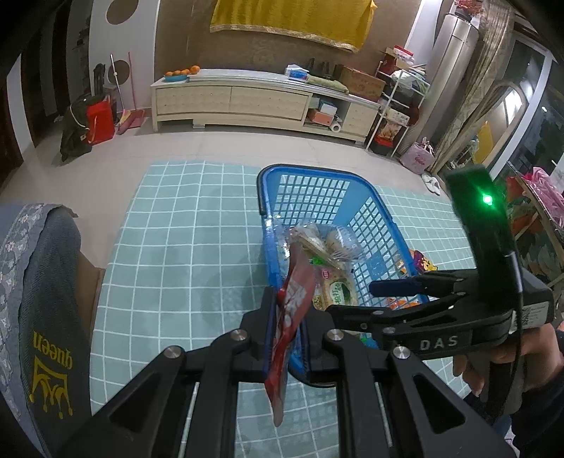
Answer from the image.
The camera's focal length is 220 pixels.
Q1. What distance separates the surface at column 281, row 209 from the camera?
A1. ~33.4 cm.

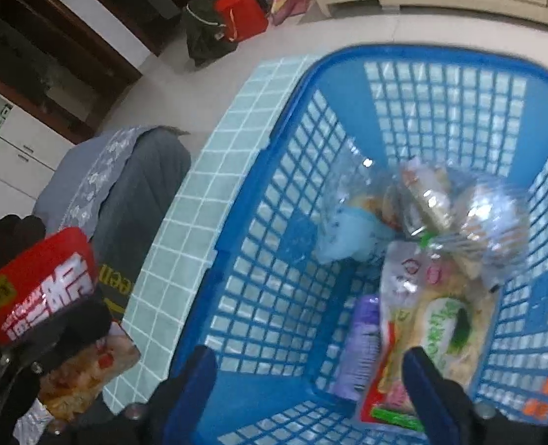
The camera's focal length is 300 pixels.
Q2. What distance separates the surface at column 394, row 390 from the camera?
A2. ~16.5 cm.

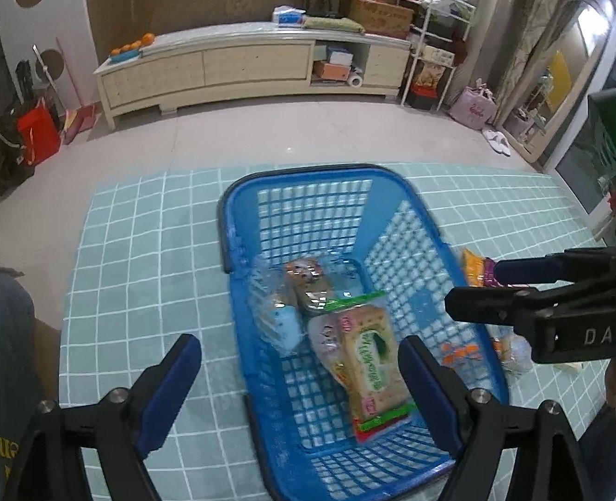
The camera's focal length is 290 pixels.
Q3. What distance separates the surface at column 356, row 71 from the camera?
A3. ~134.4 cm.

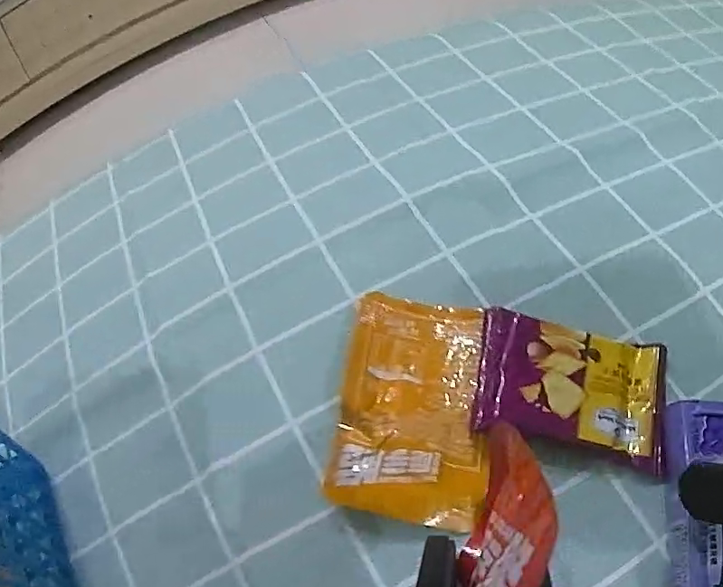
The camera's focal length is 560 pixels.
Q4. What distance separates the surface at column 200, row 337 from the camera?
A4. ~23.2 cm.

